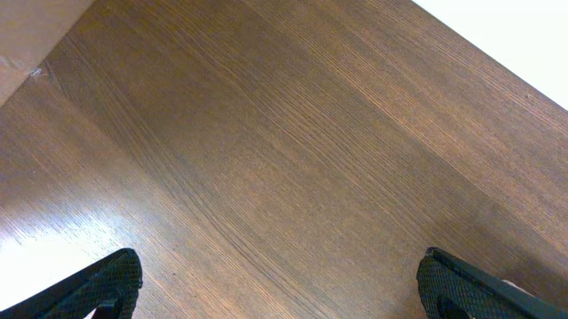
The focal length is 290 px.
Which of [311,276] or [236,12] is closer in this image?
[311,276]

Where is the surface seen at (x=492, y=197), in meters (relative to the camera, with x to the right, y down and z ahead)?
(0.262, 0.047, 0.364)

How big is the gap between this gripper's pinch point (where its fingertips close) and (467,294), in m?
0.052

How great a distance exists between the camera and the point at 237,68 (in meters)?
0.410

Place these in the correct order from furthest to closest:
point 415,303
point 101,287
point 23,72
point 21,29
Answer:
1. point 23,72
2. point 21,29
3. point 415,303
4. point 101,287

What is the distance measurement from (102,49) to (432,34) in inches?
18.88

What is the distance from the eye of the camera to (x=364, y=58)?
15.57 inches

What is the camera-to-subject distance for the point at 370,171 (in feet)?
1.246

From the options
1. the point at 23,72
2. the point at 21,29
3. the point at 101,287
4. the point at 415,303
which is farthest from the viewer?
the point at 23,72

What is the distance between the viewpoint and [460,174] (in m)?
0.370

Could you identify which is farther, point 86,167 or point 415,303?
point 86,167

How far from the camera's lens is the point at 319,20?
0.406 m

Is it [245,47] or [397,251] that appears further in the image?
[245,47]

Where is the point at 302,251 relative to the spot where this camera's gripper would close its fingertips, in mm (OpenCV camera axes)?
(22, 85, 282)

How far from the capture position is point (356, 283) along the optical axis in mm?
367

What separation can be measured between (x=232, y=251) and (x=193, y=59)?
277 mm

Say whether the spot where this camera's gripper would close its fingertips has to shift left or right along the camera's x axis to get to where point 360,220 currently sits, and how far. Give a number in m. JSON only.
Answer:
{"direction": "right", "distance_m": 0.098}

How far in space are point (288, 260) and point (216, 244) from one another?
3.94 inches

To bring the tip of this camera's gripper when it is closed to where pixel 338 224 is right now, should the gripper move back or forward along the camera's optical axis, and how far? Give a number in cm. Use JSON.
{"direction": "forward", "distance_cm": 28.1}

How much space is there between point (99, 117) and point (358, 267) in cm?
42.1

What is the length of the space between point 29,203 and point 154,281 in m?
0.222

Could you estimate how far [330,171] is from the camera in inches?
15.13

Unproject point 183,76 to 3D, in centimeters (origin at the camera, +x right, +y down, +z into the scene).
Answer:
(-14.9, -12.2, 41.5)

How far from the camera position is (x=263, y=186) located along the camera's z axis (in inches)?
15.34

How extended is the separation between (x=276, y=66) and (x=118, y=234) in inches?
12.74

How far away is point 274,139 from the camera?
0.395 metres

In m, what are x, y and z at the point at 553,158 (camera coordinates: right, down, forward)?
(0.339, -0.003, 0.362)
